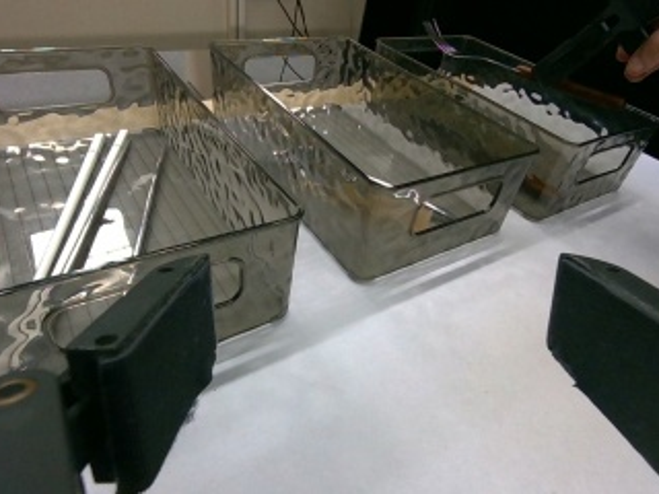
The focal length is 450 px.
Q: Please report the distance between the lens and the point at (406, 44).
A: around 20.3 in
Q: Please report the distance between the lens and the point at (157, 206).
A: around 13.1 in
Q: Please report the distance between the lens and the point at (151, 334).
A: around 2.8 in
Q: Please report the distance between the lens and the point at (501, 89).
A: around 21.2 in
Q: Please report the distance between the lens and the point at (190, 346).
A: around 3.5 in
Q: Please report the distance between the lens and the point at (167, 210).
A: around 13.0 in
